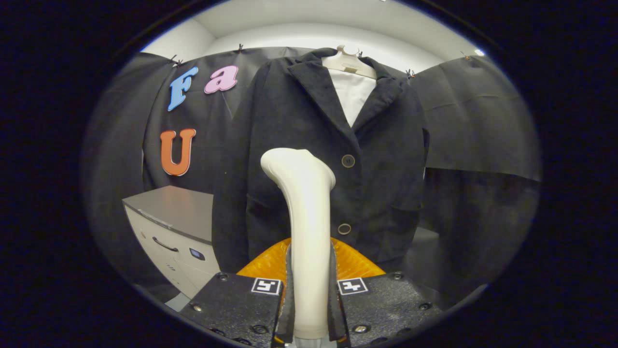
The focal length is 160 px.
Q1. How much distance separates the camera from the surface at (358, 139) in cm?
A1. approximately 24.5 centimeters

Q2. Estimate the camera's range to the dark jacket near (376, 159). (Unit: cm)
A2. approximately 25.1 centimeters

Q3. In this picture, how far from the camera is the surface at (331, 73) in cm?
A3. approximately 25.7 centimeters

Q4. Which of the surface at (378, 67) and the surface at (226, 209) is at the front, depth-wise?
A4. the surface at (226, 209)

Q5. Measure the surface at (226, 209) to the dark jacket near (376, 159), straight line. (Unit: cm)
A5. approximately 27.0 centimeters

